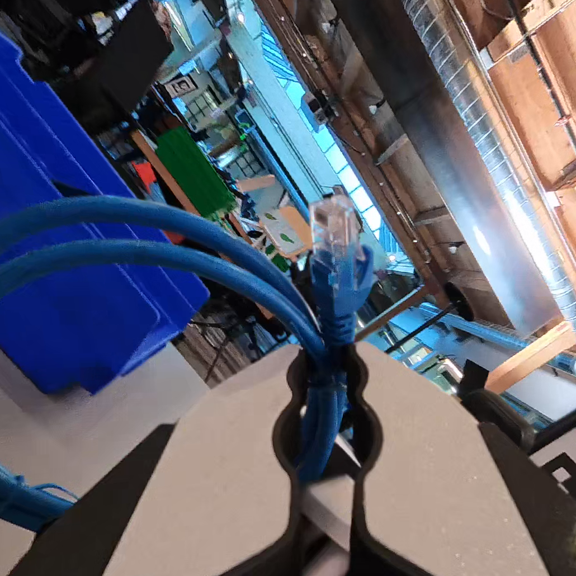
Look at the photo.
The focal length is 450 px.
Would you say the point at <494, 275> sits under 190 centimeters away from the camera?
Nope
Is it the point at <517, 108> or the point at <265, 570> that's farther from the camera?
point at <517, 108>
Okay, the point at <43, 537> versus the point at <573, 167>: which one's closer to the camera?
point at <43, 537>
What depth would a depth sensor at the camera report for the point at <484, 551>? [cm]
5.9
